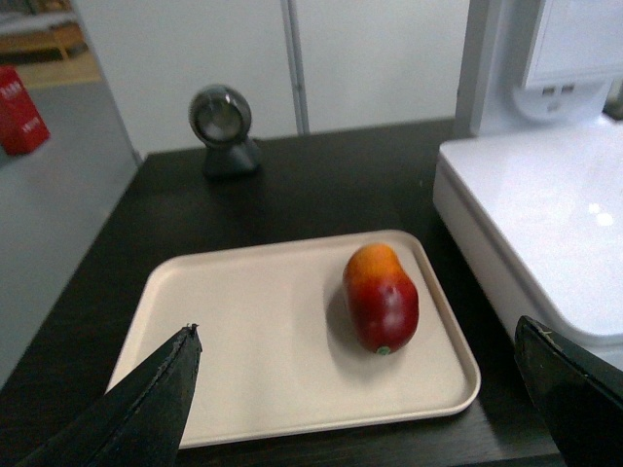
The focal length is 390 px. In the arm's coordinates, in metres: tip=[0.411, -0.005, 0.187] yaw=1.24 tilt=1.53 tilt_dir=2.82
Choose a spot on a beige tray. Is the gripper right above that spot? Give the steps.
Beige tray: at (286, 370)
Where the gripper would land: below the picture
Gap right in the picture ~ -0.049 m
Gap up in the picture ~ 0.150 m
Picture right, in the arm's axes = (cos(yaw), sin(yaw)) = (cos(1.24), sin(1.24)) = (0.325, 0.946)
Picture up, in the arm's axes = (-sin(yaw), cos(yaw)) = (-0.946, 0.325)
Move = gap right * picture right + gap up * picture up = -0.049 * (0.325, 0.946) + 0.150 * (-0.946, 0.325) = (-0.158, 0.002) m
Target = tip + move = (0.411, -0.005) + (-0.158, 0.002) = (0.253, -0.003) m
Length of the move = sqrt((-0.158)**2 + 0.002**2) = 0.158 m
Lined up (within 0.02 m)? 0.158 >= 0.02, so no
